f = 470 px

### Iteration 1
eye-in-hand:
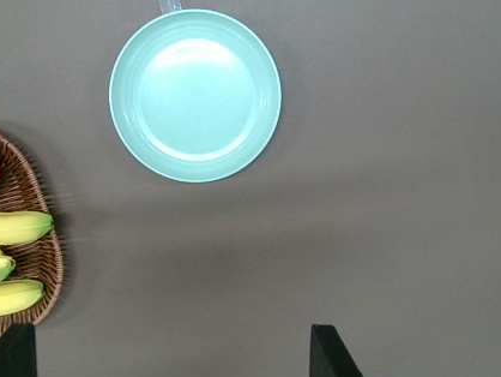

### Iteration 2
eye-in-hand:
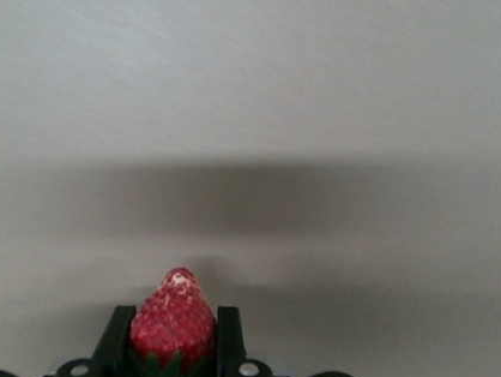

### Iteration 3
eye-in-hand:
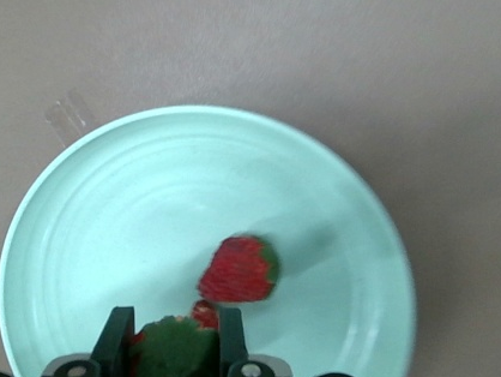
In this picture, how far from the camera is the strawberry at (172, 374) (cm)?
13.5
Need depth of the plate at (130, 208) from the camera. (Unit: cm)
23.3
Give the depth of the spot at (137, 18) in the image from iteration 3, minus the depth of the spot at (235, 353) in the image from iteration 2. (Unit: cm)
9.0
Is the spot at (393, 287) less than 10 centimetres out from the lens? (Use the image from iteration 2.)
no
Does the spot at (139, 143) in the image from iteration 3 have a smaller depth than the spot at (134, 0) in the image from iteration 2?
no
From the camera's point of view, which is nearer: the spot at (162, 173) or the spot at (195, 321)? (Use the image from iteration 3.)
spot at (195, 321)
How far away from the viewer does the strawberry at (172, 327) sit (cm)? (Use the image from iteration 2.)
13.9
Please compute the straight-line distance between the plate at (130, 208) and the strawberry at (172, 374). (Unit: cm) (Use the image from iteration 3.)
11.3
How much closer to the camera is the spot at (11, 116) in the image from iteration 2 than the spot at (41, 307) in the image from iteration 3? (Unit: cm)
5.7
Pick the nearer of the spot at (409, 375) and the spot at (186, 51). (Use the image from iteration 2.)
spot at (186, 51)
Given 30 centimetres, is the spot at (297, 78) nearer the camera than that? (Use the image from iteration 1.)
no
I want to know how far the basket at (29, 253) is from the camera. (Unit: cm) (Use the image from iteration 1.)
57.2
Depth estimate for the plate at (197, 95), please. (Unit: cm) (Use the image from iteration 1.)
54.3
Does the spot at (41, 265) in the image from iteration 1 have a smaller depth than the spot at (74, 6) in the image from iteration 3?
no
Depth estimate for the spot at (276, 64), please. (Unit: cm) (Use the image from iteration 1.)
54.6
